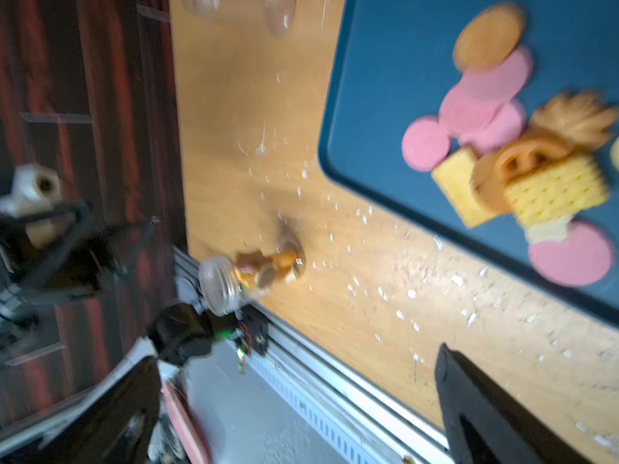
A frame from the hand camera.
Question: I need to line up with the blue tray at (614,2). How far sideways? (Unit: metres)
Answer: Right by 0.187 m

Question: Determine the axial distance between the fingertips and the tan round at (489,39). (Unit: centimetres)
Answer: 18.0 cm

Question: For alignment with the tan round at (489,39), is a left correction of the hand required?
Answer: No

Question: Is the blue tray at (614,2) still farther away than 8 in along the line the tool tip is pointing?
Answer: No

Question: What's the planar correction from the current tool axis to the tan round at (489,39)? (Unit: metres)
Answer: Right by 0.139 m, then up by 0.092 m

